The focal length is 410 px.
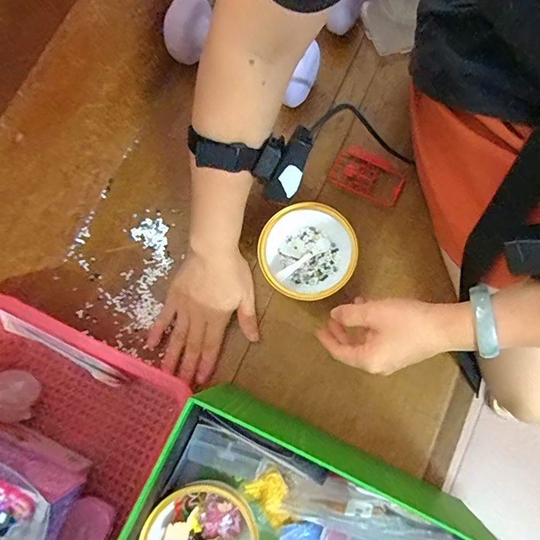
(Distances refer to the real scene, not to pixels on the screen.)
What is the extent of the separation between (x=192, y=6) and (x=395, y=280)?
1.263 ft

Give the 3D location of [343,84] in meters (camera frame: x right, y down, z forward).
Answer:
(0.094, -0.236, 0.504)

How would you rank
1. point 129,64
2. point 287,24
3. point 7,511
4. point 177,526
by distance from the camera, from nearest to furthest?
1. point 287,24
2. point 7,511
3. point 177,526
4. point 129,64

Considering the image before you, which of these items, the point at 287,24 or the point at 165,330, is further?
the point at 165,330

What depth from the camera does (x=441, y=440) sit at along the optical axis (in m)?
0.43

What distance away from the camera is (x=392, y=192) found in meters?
0.47

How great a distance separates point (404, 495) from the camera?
0.41 meters

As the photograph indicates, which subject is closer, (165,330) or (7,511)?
(7,511)

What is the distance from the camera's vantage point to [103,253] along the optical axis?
0.49 metres

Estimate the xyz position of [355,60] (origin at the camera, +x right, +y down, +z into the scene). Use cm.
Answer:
(11.0, -26.9, 50.5)

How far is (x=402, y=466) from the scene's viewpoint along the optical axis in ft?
1.39

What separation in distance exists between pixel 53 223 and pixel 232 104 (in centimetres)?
26.2

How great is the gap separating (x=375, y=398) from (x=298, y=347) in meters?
0.10

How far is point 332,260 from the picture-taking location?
457 millimetres

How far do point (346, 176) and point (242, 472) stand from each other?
33.0 cm

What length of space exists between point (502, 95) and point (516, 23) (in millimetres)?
53

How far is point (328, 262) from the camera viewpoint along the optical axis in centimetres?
45.8

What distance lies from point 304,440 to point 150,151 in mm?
378

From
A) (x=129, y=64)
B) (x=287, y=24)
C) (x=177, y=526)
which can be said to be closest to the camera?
(x=287, y=24)

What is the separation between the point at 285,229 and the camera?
0.46 metres

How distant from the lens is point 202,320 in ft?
1.48

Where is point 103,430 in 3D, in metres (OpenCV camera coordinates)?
(-0.176, 0.171, 0.464)

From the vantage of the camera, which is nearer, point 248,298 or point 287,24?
point 287,24
